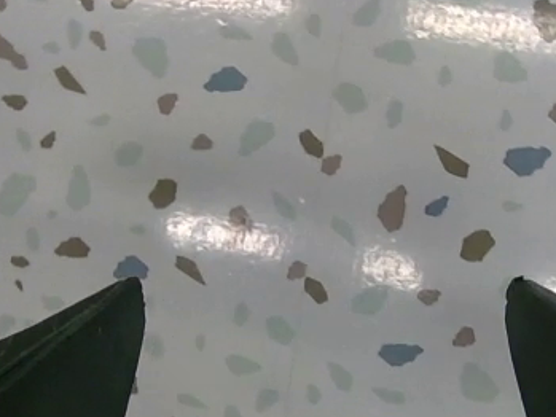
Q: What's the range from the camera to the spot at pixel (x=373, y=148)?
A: The spot at pixel (x=373, y=148) sits about 27 cm away.
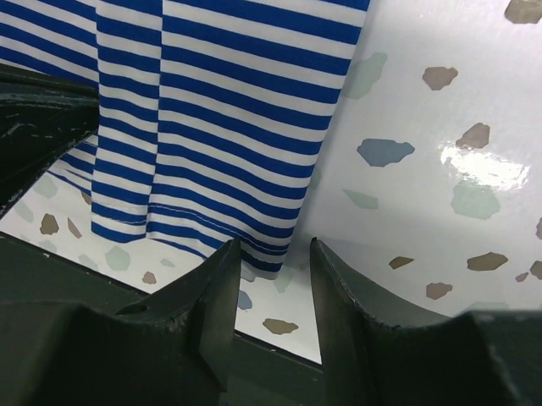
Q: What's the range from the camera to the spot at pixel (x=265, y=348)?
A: The spot at pixel (x=265, y=348) sits about 19 cm away.
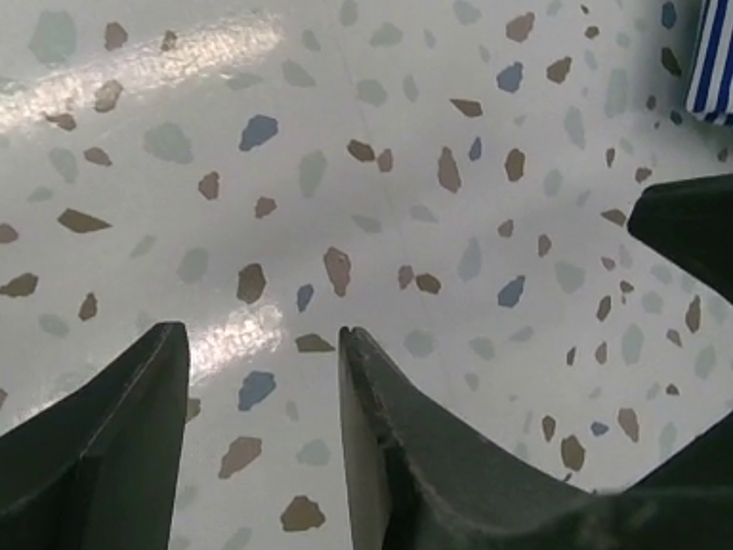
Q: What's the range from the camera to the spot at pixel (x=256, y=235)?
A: The spot at pixel (x=256, y=235) sits about 30 cm away.
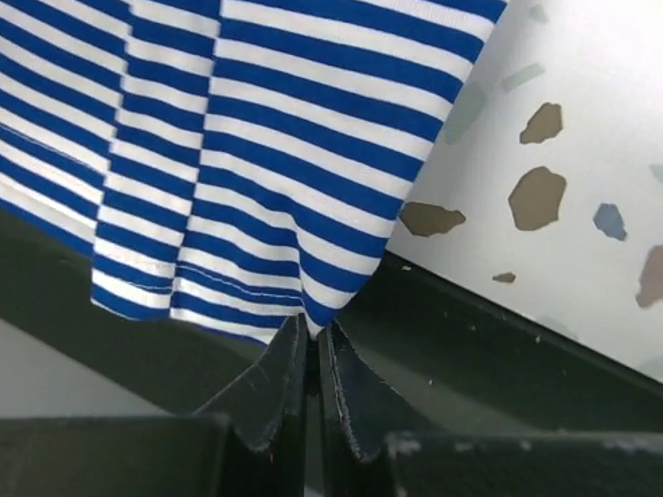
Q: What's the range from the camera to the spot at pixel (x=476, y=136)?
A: The spot at pixel (x=476, y=136) sits about 15 cm away.
